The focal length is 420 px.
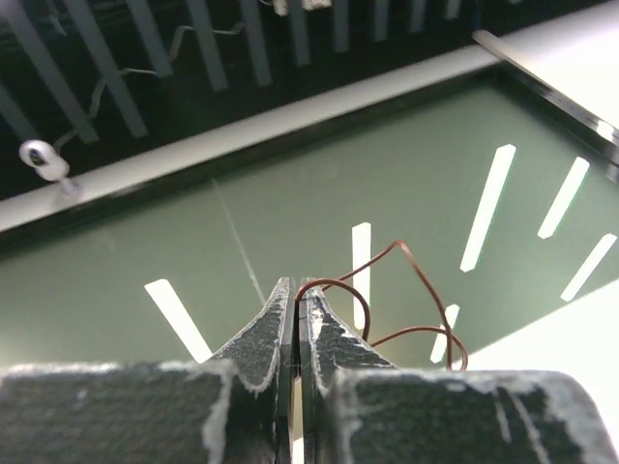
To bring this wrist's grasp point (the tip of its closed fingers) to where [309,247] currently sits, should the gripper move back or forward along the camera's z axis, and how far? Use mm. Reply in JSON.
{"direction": "forward", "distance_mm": 763}

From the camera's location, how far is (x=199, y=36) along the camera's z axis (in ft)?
3.246

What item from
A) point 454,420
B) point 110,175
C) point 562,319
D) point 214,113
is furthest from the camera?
point 214,113

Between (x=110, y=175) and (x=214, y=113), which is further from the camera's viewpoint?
(x=214, y=113)

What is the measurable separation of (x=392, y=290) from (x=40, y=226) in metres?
0.827

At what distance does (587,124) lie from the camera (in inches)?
42.67

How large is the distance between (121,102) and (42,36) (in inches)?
7.94

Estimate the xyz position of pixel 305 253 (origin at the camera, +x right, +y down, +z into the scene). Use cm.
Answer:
(-1.0, 4.7, 90.1)

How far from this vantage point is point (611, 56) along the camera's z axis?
1.231 m

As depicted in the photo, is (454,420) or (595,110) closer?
(454,420)

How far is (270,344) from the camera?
8.6cm

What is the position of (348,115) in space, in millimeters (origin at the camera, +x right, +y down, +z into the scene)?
(109, -327, 1177)

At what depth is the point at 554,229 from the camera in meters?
0.928

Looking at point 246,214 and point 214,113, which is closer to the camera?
point 246,214

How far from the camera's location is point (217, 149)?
3.569 feet

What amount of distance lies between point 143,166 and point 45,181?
0.801 feet

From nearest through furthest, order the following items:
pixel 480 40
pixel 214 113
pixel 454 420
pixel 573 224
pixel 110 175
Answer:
pixel 454 420 → pixel 573 224 → pixel 110 175 → pixel 214 113 → pixel 480 40

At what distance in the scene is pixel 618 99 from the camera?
1.093 meters

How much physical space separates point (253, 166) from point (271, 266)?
1.107 feet

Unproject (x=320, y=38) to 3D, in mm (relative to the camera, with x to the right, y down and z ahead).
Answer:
(30, -528, 1135)

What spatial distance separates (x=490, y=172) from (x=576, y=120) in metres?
0.300

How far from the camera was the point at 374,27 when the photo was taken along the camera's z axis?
1192 millimetres

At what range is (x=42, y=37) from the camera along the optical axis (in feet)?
2.808

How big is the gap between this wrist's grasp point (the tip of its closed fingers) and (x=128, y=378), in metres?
0.117

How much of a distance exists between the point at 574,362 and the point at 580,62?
0.928 m

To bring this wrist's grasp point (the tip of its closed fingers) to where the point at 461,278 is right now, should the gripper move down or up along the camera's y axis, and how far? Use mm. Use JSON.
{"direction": "down", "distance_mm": 77}

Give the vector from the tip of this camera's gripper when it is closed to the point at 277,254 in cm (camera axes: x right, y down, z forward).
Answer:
(-6.6, 3.0, 75.1)
